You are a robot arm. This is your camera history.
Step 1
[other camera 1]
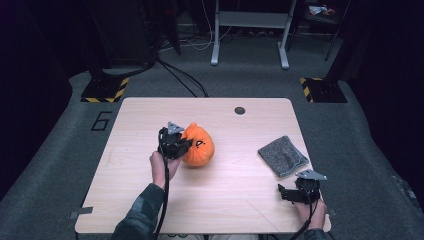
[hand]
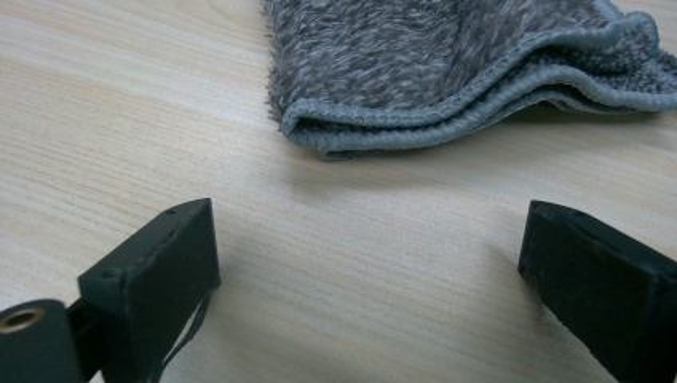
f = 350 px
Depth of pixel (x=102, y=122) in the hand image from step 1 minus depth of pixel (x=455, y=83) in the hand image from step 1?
by 2.1 cm
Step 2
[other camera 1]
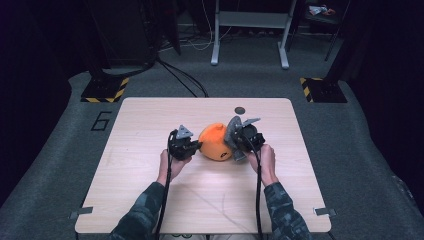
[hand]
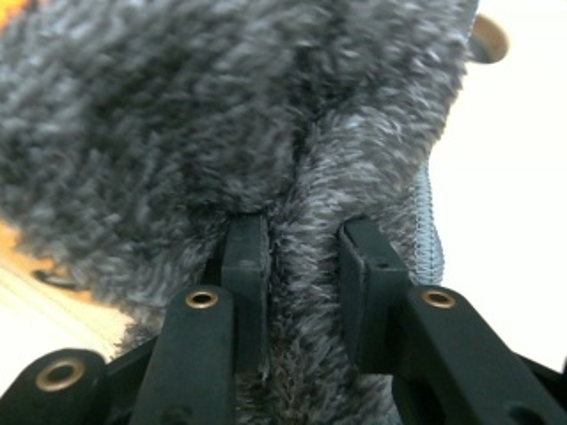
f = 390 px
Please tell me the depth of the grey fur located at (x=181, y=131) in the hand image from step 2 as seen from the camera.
Looks like 8.1 cm.
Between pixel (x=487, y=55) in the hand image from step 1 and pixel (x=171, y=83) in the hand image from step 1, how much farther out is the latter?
That's about 3.5 cm.
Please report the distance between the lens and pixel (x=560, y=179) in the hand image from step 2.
Its depth is about 23.8 cm.
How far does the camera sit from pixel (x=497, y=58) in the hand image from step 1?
About 9.6 cm from the camera.
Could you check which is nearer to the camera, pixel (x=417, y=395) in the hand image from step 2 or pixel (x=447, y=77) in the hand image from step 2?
Looks like pixel (x=417, y=395) in the hand image from step 2.
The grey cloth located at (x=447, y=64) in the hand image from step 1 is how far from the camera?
The camera is 11.3 cm from the grey cloth located at (x=447, y=64) in the hand image from step 1.
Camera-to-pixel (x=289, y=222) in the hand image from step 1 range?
The depth is 10.7 cm.
